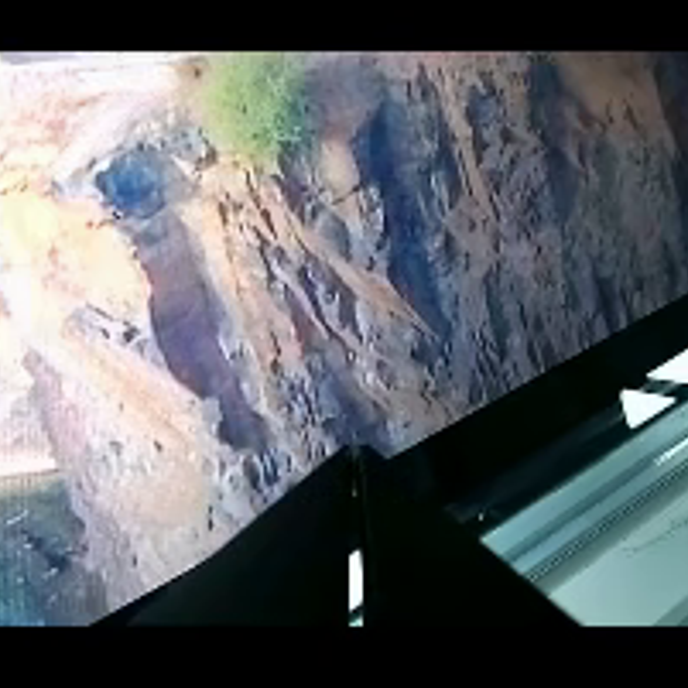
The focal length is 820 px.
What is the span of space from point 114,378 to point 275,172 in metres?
0.100

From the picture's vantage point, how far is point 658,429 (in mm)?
447

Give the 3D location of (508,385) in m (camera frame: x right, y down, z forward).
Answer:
(0.078, 0.019, 0.390)

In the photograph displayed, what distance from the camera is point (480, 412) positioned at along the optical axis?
0.384 metres

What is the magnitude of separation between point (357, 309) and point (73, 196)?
0.122m

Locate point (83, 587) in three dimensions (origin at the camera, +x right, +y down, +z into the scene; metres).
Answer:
(-0.095, 0.088, 0.297)

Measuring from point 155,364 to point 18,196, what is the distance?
0.075m

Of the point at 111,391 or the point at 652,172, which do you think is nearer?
the point at 111,391

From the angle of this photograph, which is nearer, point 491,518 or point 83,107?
point 83,107

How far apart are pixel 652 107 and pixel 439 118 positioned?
13.4 centimetres

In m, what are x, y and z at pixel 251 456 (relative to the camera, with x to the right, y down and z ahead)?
(-0.037, 0.045, 0.325)

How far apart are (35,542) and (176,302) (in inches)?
3.87

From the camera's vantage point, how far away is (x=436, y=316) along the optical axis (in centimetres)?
36.5

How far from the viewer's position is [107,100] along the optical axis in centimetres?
28.6

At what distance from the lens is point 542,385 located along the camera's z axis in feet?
1.317

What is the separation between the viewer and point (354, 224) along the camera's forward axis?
340 mm

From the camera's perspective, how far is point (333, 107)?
0.331 meters

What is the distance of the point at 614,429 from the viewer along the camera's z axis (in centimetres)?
43.0

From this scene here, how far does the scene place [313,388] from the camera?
337mm

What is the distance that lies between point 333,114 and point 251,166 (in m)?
0.043
